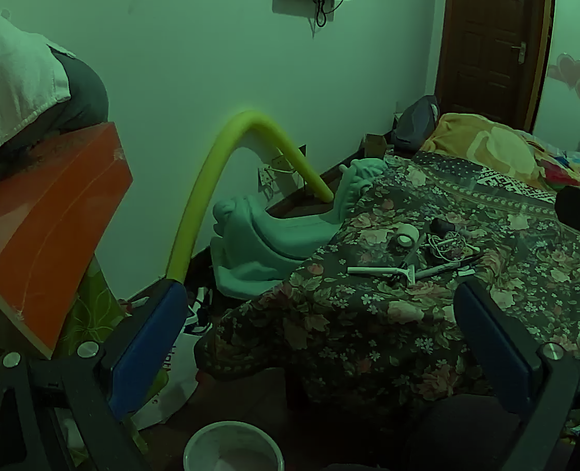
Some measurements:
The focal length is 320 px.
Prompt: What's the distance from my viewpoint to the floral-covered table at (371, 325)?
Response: ~41.3 centimetres

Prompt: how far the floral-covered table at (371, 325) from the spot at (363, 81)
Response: ~157.2 centimetres

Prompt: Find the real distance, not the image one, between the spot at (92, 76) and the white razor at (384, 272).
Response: ~54.3 centimetres

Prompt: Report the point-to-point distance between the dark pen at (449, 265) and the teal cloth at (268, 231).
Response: ~56.8 centimetres

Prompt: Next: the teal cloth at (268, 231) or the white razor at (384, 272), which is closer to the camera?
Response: the white razor

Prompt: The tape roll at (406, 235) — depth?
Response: ~48.6 centimetres

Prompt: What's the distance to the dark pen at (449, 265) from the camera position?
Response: ~46.0 centimetres

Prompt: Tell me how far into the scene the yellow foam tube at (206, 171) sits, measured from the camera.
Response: ~95.4 centimetres

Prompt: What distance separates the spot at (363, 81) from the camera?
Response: ~160.6 centimetres

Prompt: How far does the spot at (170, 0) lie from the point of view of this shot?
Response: ~61.4 centimetres

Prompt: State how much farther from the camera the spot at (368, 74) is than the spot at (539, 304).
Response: ~122.1 centimetres

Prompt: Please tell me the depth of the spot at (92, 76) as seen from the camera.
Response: ~37.7 centimetres

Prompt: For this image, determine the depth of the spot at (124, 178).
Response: ~36.6 centimetres

